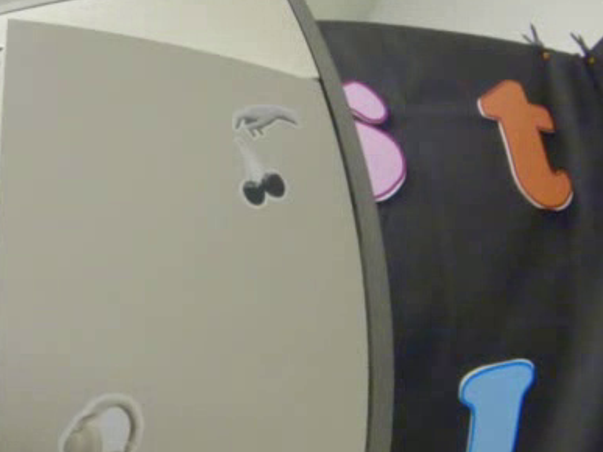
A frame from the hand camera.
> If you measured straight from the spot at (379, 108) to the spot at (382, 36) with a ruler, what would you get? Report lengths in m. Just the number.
0.187
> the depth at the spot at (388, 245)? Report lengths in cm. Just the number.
77.9
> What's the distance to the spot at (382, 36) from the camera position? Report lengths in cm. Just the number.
89.6
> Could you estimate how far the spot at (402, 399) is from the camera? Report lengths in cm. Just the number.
73.6
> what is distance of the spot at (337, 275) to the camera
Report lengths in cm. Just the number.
35.2
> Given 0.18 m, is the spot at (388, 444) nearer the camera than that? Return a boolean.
False
